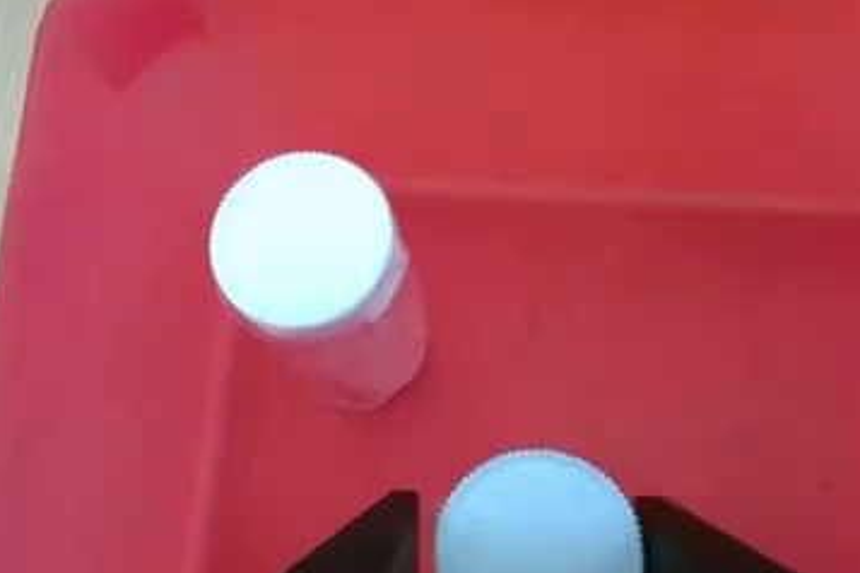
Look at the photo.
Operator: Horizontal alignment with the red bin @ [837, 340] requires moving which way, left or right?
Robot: right
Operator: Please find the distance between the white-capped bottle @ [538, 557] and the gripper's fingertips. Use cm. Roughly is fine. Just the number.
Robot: 2
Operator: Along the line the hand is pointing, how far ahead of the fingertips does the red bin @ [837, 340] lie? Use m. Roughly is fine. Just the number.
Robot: 0.06
